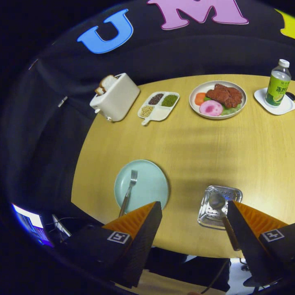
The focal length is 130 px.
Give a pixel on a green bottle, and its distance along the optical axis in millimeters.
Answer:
(278, 83), 189 millimeters

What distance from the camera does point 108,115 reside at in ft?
1.949

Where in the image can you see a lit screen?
(28,223)

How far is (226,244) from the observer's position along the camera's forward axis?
211mm

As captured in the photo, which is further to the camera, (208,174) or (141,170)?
(141,170)

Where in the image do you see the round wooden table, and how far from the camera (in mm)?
[257, 155], 266 mm

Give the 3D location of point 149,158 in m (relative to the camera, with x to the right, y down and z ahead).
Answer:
(0.007, 0.040, 0.444)

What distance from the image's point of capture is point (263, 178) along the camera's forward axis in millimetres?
234

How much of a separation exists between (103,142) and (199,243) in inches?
23.23

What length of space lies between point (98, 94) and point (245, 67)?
69.1cm

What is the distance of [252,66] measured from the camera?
1.196 ft

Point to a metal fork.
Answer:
[131, 184]

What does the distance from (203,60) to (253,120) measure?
1.339 ft

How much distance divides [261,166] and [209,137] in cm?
18.2

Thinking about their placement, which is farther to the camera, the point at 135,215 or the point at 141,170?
the point at 141,170

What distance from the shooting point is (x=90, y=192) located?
0.542 metres

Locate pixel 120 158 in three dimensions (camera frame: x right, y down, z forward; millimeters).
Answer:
(-110, 46, 518)

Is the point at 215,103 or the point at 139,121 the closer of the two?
the point at 215,103

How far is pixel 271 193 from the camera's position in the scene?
204 millimetres

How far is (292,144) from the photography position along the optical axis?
0.213m

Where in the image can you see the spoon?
[217, 200]

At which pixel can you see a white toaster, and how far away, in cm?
(116, 97), 55.0 cm

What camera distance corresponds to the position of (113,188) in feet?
1.554
